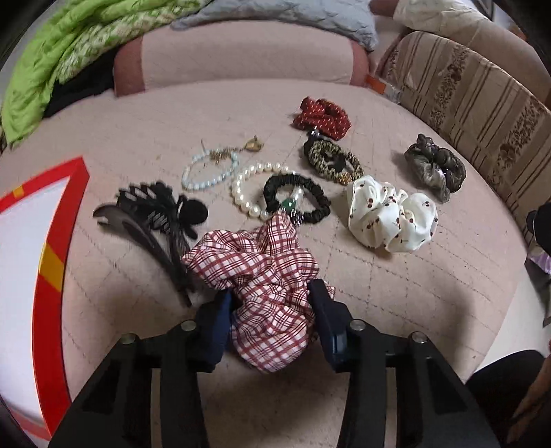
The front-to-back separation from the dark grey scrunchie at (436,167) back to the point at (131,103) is 9.0 centimetres.
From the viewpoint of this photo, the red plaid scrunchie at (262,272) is 9.6 centimetres away.
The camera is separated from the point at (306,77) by 49.9 centimetres.
